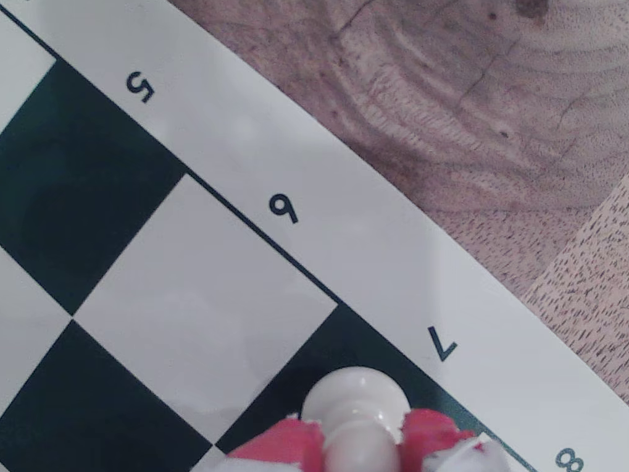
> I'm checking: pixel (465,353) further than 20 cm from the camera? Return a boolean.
false
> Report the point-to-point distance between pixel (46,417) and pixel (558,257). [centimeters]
10.6 cm
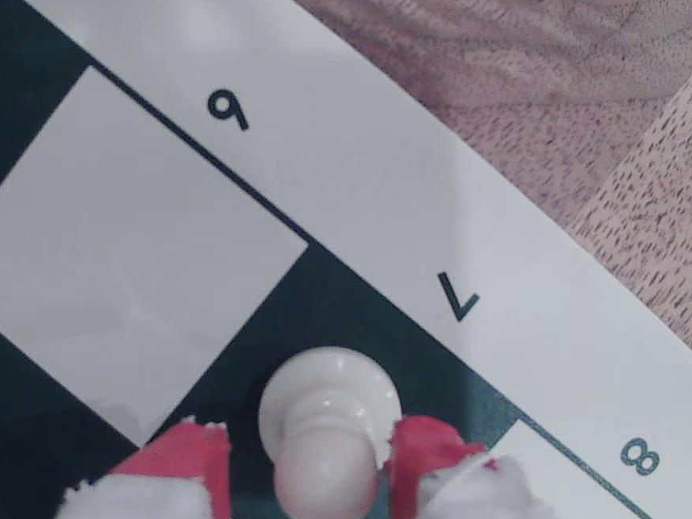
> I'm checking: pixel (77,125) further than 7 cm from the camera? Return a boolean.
true
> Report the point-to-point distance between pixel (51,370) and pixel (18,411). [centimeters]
0.8 cm
